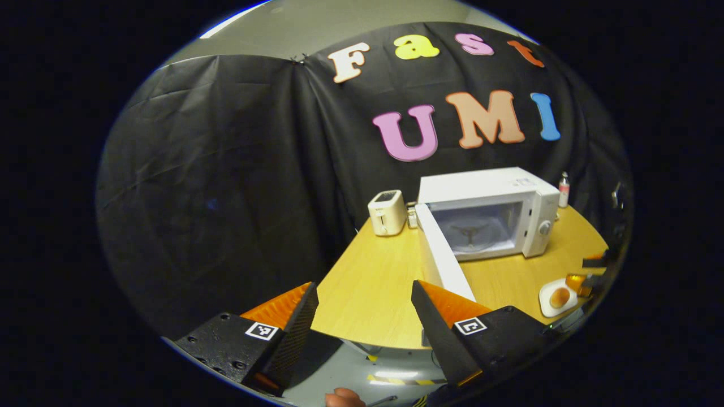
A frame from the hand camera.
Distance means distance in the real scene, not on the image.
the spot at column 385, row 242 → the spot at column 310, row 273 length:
39cm
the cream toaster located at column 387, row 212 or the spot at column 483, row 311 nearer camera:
The spot at column 483, row 311
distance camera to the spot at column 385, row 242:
71cm
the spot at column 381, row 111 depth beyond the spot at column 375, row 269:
17cm
